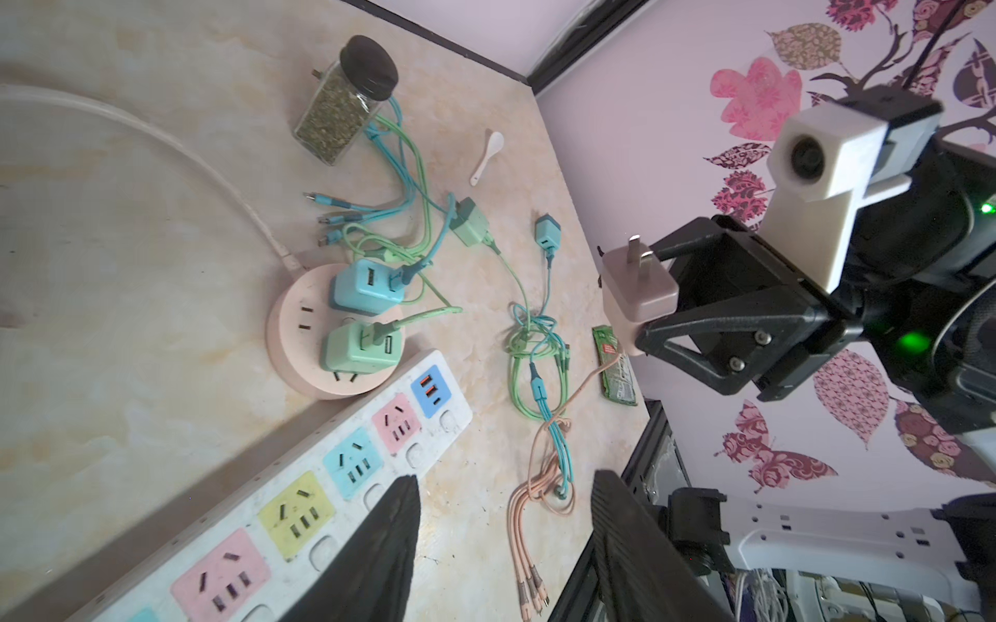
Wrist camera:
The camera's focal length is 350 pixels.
Prompt: In a swap of the plug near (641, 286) and the white power strip, is the plug's trip across the image toward the right or left?
Response: left

Prompt: Camera's-eye view: which sideways move, left or right, would carry the gripper clear of the white power strip?
Response: right

